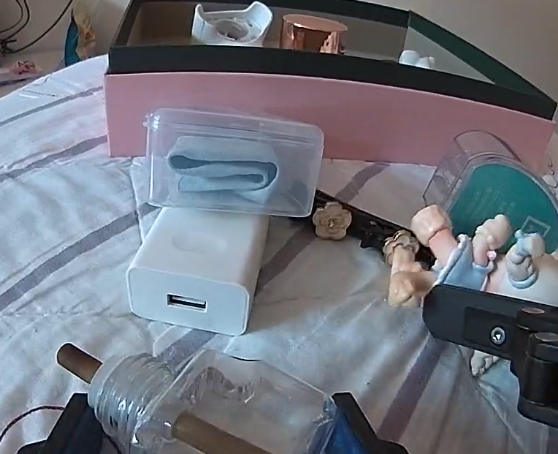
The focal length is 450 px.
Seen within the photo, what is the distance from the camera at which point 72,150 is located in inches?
8.40

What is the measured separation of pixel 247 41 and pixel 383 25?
214 millimetres

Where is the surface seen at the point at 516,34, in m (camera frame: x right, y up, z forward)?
(0.954, 0.772, 1.483)

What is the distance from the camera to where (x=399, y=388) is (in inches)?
5.17

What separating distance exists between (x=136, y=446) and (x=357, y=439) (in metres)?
0.050

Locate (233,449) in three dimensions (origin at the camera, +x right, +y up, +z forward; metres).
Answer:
(-0.009, -0.048, 0.089)

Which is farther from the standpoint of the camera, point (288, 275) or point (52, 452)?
point (288, 275)

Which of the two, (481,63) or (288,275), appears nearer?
(288,275)

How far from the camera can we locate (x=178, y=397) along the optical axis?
0.095 metres

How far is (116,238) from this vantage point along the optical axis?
165mm

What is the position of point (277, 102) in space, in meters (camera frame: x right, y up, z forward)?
(0.001, 0.063, 0.222)

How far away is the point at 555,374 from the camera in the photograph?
0.085 m

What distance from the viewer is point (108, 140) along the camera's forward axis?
0.703 feet

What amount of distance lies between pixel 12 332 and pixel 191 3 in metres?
0.357

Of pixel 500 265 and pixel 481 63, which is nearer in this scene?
pixel 500 265

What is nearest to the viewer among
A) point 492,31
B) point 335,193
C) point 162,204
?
point 162,204

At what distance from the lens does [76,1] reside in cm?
110.1

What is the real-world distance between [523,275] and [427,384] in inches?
1.86

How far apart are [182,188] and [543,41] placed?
76.29 inches

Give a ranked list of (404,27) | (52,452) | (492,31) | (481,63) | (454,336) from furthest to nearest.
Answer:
(492,31) → (404,27) → (481,63) → (454,336) → (52,452)

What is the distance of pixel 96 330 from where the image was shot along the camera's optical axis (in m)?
0.130

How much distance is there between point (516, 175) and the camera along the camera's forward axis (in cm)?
17.1

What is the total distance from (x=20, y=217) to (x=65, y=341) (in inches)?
2.85
